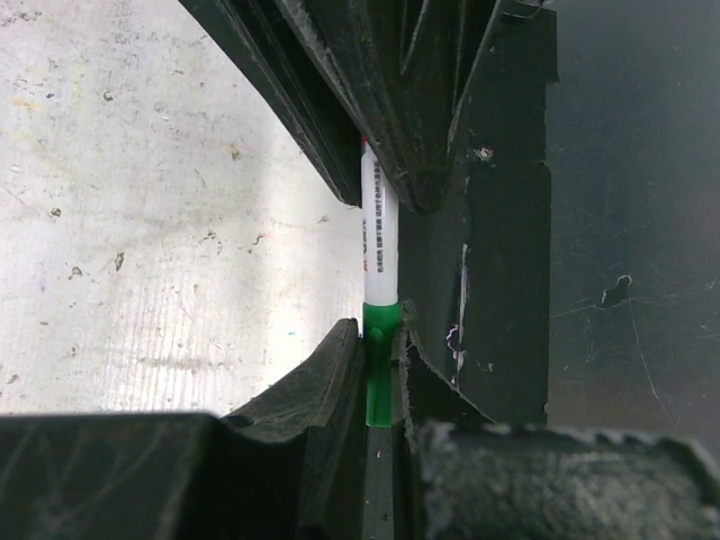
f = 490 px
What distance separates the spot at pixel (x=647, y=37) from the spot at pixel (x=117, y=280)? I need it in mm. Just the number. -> 461
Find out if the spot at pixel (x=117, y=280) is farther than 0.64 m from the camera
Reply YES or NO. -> NO
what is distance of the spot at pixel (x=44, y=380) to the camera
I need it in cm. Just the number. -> 28.4
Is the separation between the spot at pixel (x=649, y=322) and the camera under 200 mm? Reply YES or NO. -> NO
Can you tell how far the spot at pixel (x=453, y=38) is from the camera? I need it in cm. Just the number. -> 11.7
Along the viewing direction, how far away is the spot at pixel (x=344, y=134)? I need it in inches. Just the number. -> 5.1
